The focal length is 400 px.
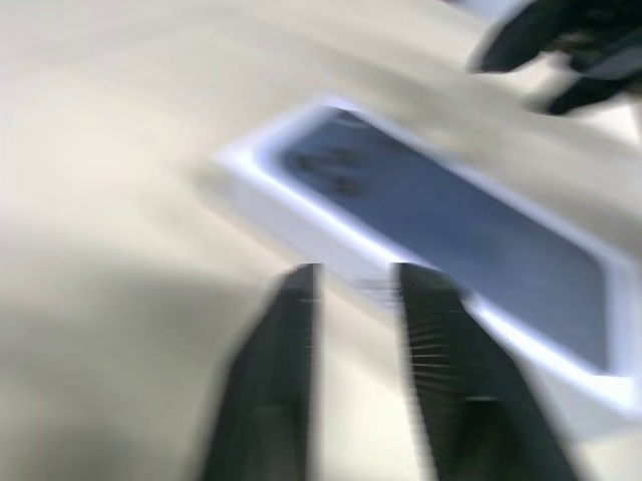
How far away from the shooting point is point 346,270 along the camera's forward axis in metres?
0.152

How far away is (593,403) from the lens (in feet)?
0.416

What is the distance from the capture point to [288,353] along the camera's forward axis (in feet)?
0.216

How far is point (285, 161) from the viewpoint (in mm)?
163

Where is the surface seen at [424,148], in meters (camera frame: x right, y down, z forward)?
(0.053, -0.048, 0.203)

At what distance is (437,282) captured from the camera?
8.4 centimetres

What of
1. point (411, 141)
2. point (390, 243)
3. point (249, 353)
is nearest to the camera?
point (249, 353)

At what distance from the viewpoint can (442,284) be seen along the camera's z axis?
0.083 meters

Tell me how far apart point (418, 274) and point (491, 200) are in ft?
0.386

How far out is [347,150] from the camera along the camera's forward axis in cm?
18.0

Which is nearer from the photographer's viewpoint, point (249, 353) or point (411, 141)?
point (249, 353)

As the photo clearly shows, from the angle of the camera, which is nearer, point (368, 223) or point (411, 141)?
point (368, 223)

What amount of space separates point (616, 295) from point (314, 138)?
146 mm

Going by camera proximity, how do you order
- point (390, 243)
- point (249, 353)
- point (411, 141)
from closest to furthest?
point (249, 353) < point (390, 243) < point (411, 141)

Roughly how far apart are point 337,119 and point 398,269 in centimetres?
12.1

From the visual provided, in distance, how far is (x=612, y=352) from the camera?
0.139m

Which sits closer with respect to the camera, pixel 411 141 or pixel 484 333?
pixel 484 333

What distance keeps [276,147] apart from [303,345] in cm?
11.7

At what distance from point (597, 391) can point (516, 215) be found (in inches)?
3.41

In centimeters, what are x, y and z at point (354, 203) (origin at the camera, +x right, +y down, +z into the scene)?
(1.3, -1.5, 15.7)

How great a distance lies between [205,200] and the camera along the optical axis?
0.169 m

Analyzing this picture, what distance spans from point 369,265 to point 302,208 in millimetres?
33

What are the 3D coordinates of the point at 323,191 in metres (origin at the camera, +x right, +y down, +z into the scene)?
(0.001, -0.020, 0.157)
